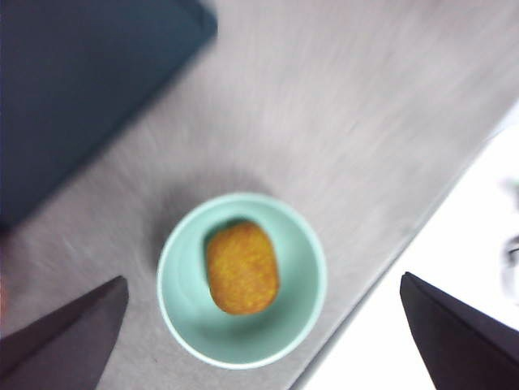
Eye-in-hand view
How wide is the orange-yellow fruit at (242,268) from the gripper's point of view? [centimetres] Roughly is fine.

5 centimetres

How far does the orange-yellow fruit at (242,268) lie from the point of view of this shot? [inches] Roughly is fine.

11 inches

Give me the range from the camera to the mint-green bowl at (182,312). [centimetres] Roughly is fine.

28 centimetres

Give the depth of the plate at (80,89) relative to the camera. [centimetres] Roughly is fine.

32 centimetres

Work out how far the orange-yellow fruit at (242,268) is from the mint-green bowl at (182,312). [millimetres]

57 millimetres

